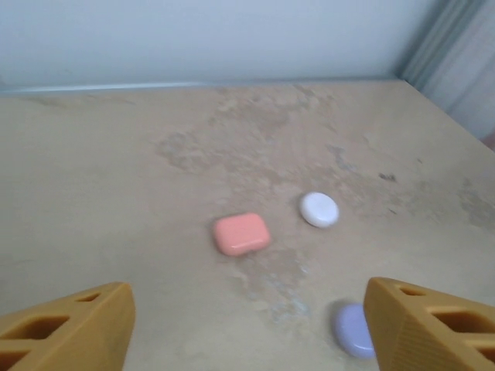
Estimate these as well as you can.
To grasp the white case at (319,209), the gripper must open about 51mm.
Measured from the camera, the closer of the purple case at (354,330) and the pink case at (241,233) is the purple case.
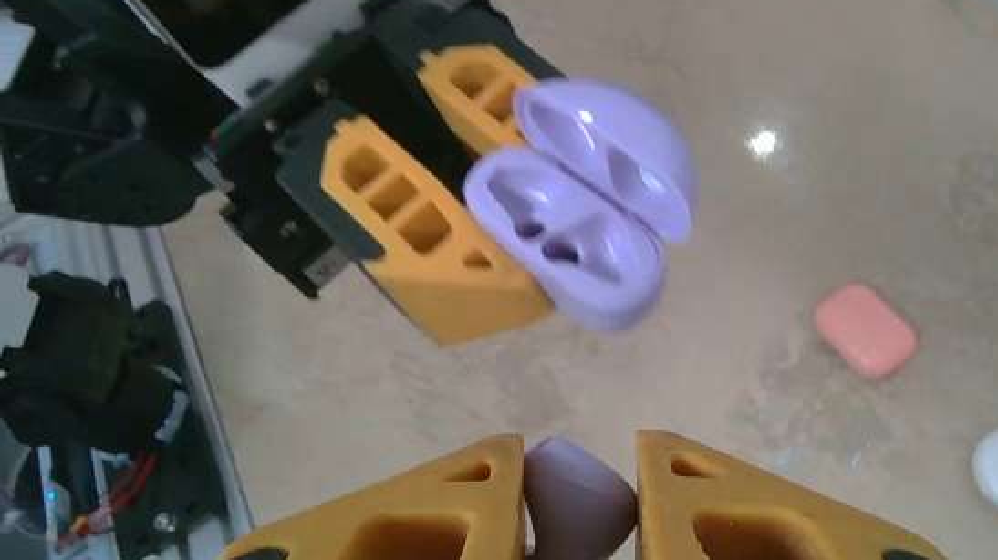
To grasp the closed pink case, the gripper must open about 59mm.
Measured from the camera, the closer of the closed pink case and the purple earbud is the purple earbud.
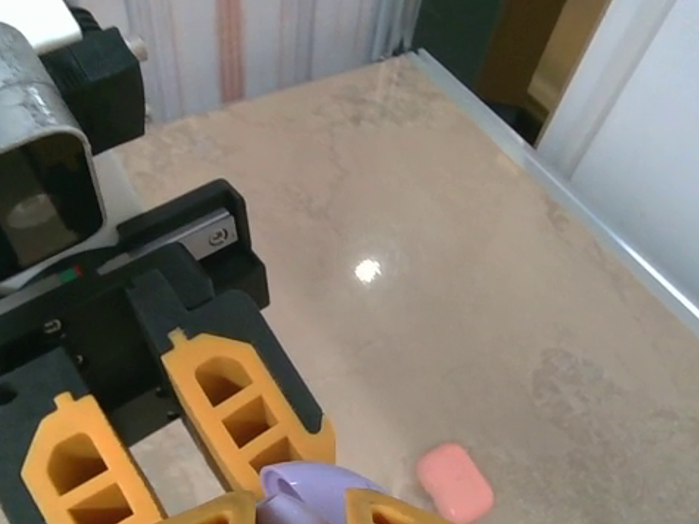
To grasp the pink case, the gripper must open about 45mm.
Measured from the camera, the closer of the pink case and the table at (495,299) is the pink case.
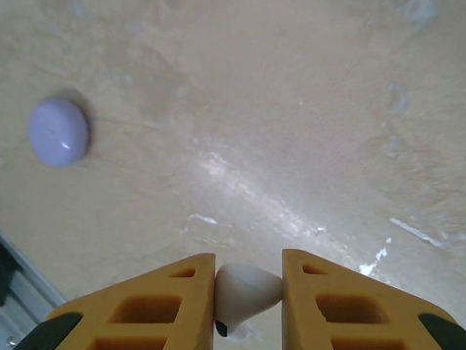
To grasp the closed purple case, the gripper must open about 45mm.
